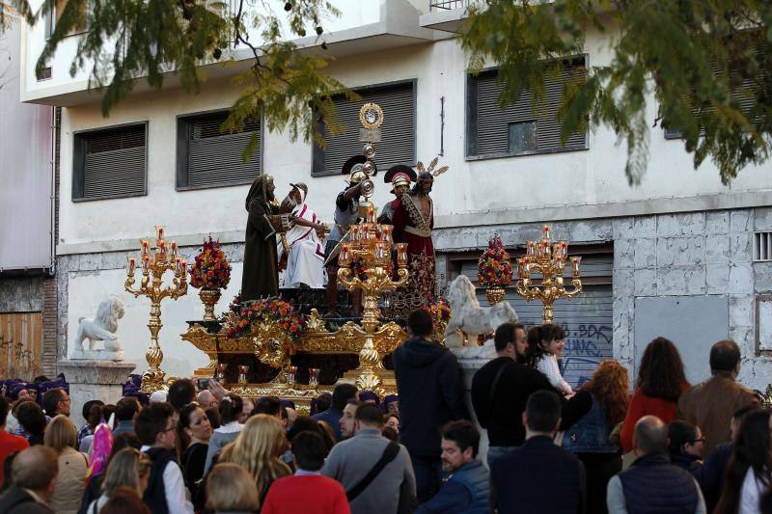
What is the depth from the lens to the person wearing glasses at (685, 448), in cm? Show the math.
Edges: (674, 421), (695, 476)
Physical size across the line of sight ≈ 36.3 cm
Size in pixels = sqrt((695 - 674)^2 + (476 - 421)^2) = 59 px
Focal length ≈ 1350 px
Distance = focal length * physical size / size in pixels = 1350 * 36.3 / 59 = 830.6 cm
